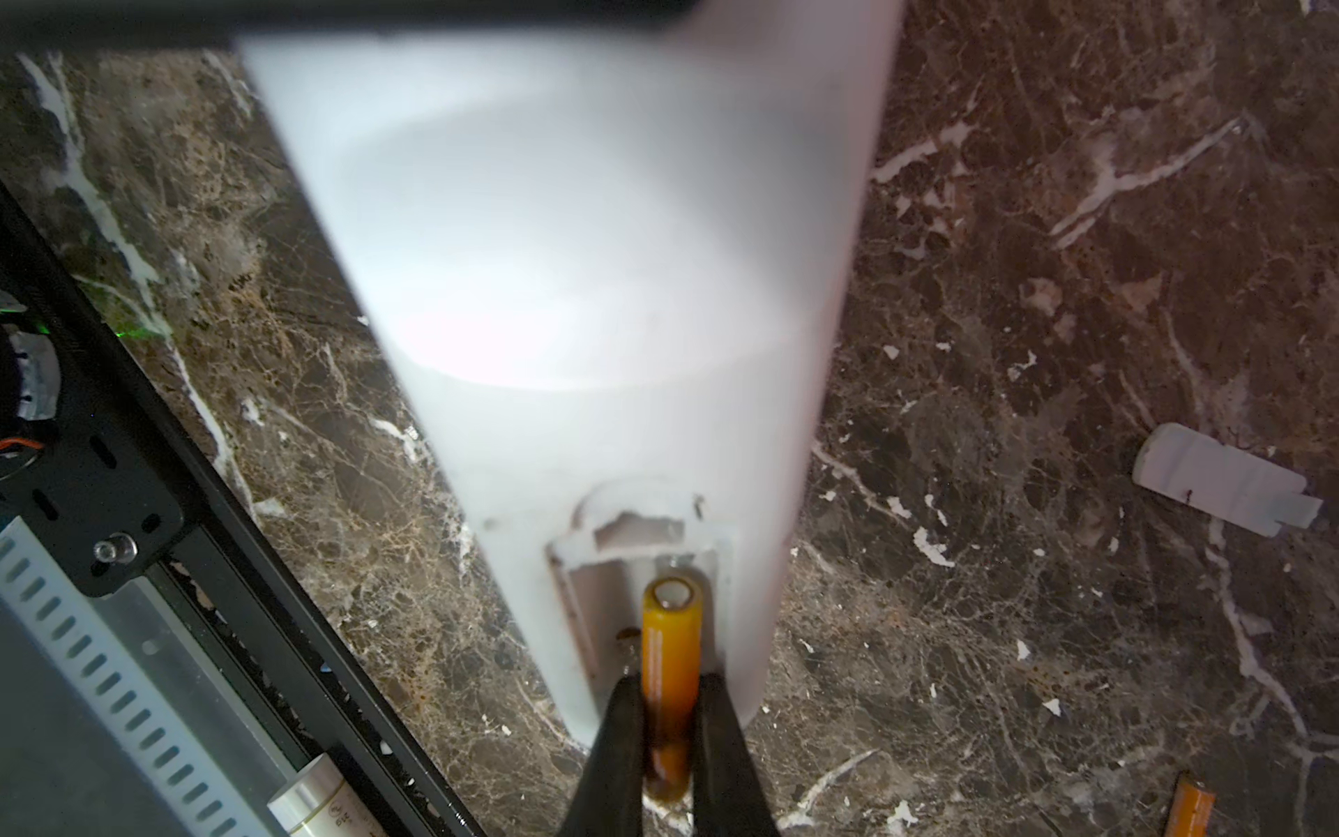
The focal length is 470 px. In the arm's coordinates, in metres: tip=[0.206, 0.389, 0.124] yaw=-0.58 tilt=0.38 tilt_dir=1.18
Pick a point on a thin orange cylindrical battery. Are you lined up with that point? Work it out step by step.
Thin orange cylindrical battery: pixel (671, 600)
Where the gripper would land: (659, 702)
Error right in the picture ≈ 0.004 m
Error up in the picture ≈ 0.027 m
Picture right, in the arm's axes = (cos(yaw), sin(yaw)) = (cos(-0.58), sin(-0.58)) = (0.836, -0.548)
Picture up, in the arm's axes = (-sin(yaw), cos(yaw)) = (0.548, 0.836)
Move = error right × picture right + error up × picture up = 0.004 × (0.836, -0.548) + 0.027 × (0.548, 0.836) = (0.018, 0.020) m
New position = tip + move = (0.206, 0.389) + (0.018, 0.020) = (0.224, 0.409) m
Length of the move = √(0.018² + 0.020²) = 0.027 m
Lined up (within 0.02 m)? 0.027 ≥ 0.02, so no
